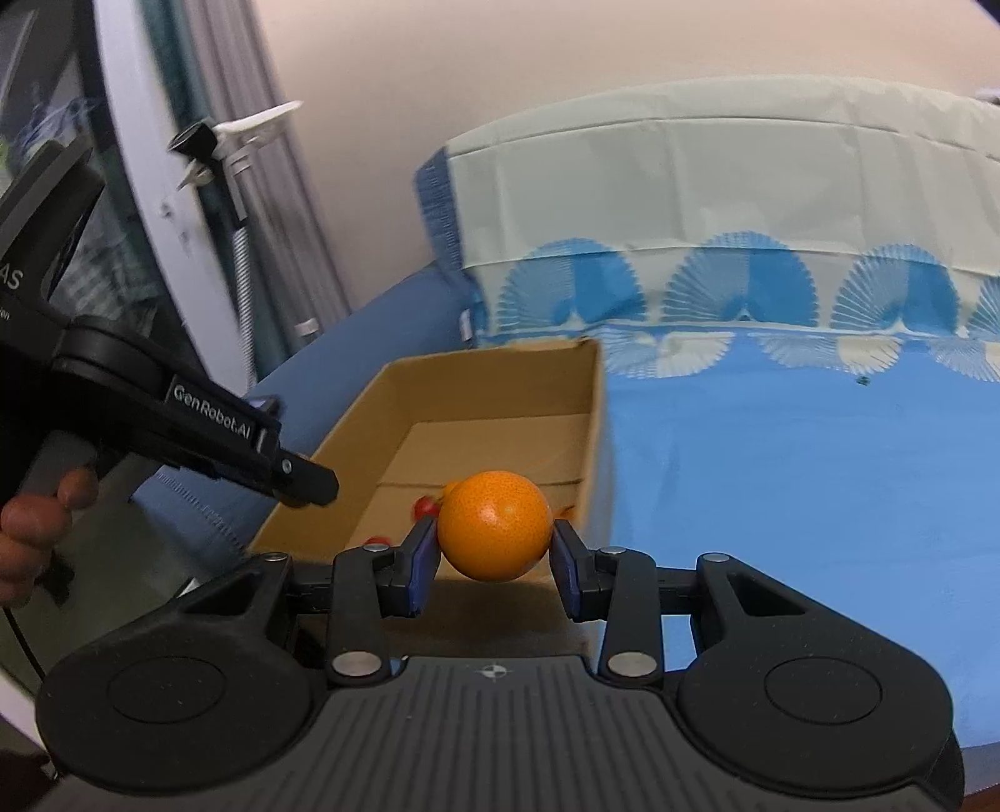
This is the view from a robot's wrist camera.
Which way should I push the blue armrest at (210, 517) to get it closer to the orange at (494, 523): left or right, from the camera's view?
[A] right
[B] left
A
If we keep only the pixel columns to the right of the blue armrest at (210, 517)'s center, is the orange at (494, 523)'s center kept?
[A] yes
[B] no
A
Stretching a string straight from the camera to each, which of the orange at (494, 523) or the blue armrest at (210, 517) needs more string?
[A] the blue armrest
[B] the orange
A
